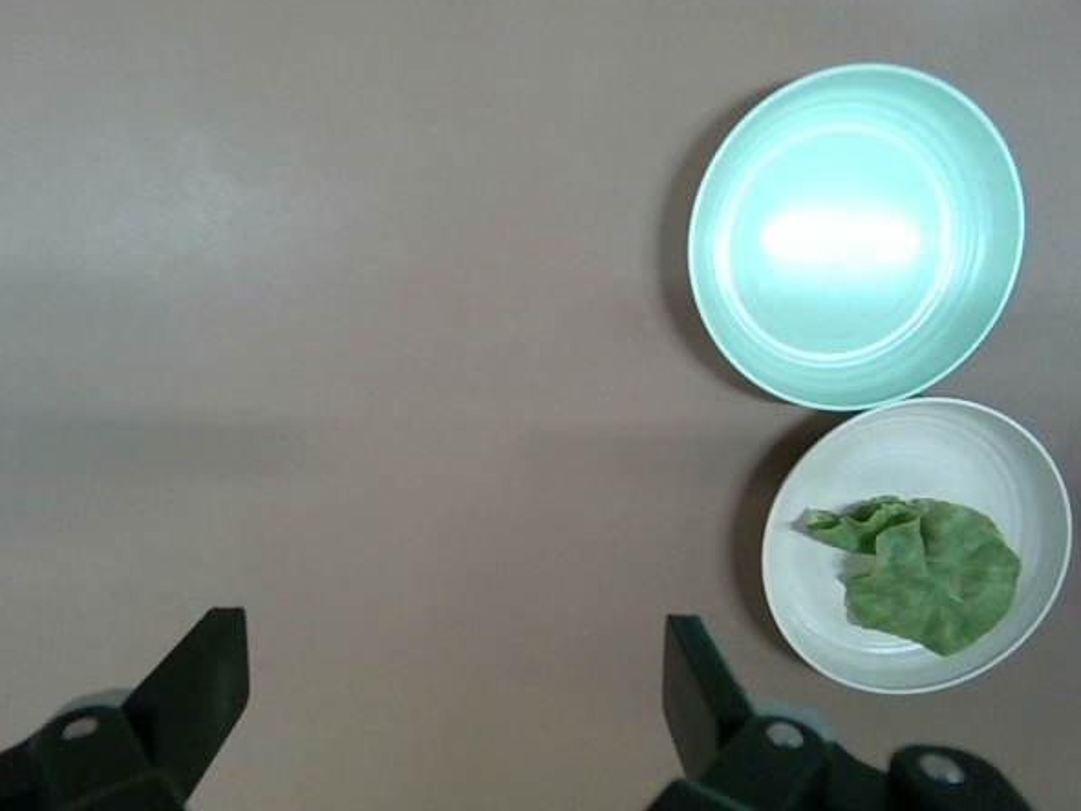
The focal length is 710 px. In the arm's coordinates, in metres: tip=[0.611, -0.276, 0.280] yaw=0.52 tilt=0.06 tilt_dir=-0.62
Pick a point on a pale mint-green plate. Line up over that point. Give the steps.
Pale mint-green plate: pixel (855, 244)
Going straight down, the gripper lands at: (474, 415)
Gap right in the picture ≈ 0.236 m
Gap up in the picture ≈ 0.102 m
Picture right, in the arm's axes = (cos(yaw), sin(yaw)) = (cos(0.52), sin(0.52)) = (0.868, 0.497)
Picture up, in the arm's axes = (-sin(yaw), cos(yaw)) = (-0.497, 0.868)
Move = gap right × picture right + gap up × picture up = 0.236 × (0.868, 0.497) + 0.102 × (-0.497, 0.868) = (0.154, 0.206) m
Goal = tip + move = (0.611, -0.276) + (0.154, 0.206) = (0.765, -0.070) m
Length of the move = √(0.154² + 0.206²) = 0.257 m
Lined up before moving (within 0.02 m)? 0.257 ≥ 0.02, so no
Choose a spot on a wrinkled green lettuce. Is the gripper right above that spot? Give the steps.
Wrinkled green lettuce: pixel (937, 590)
Going straight down, the gripper lands at: (474, 415)
Gap right in the picture ≈ 0.300 m
Gap up in the picture ≈ -0.121 m
Picture right, in the arm's axes = (cos(yaw), sin(yaw)) = (cos(0.52), sin(0.52)) = (0.868, 0.497)
Picture up, in the arm's axes = (-sin(yaw), cos(yaw)) = (-0.497, 0.868)
Move = gap right × picture right + gap up × picture up = 0.300 × (0.868, 0.497) + (-0.121) × (-0.497, 0.868) = (0.321, 0.044) m
Goal = tip + move = (0.611, -0.276) + (0.321, 0.044) = (0.932, -0.232) m
Length of the move = √(0.321² + 0.044²) = 0.324 m
Lined up (within 0.02 m)? 0.324 ≥ 0.02, so no
